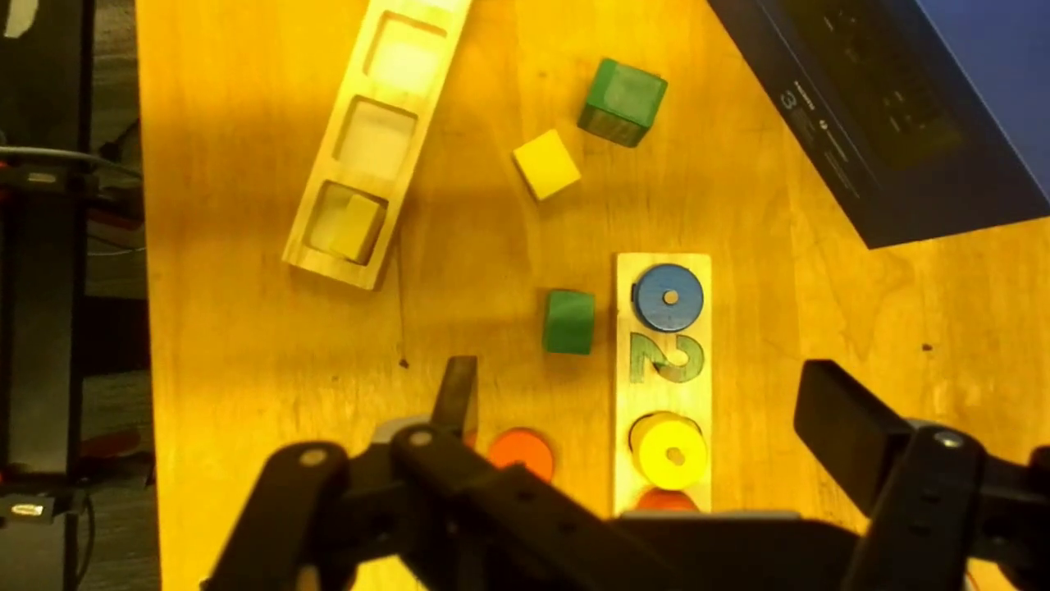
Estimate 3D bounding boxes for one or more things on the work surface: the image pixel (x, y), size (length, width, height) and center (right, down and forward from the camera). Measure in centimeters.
1. green wooden block: [623, 102]; [3.5, 3.2, 4.0]; [5.0, -10.0, 32.4] cm
2. green wooden block: [569, 320]; [3.2, 2.6, 2.5]; [2.3, 1.5, 33.1] cm

